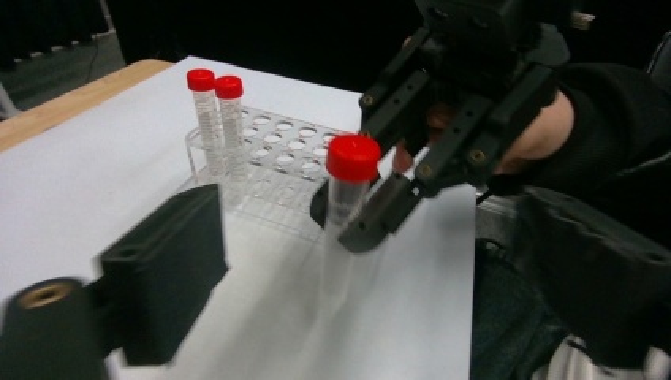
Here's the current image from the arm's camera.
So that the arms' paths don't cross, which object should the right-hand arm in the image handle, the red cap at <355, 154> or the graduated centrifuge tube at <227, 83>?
the red cap
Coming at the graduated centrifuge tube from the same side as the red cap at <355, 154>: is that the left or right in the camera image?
right
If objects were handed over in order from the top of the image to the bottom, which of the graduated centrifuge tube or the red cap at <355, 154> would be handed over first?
the graduated centrifuge tube
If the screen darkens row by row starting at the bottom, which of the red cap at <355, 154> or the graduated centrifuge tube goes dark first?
the red cap
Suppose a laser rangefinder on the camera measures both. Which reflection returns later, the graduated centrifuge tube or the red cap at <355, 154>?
the graduated centrifuge tube
